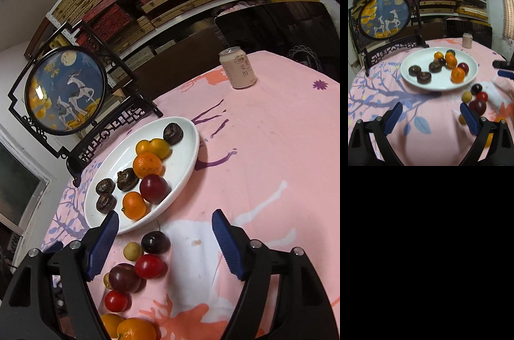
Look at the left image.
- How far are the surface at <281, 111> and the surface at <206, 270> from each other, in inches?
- Roughly 9.5 in.
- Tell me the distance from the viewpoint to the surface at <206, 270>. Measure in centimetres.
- Roughly 13.3 cm.
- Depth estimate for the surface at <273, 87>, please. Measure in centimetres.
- Roughly 23.8 cm.
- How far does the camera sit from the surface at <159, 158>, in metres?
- Roughly 0.276 m.
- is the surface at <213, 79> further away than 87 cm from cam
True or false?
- False.
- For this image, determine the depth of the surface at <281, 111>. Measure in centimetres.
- Roughly 19.4 cm.
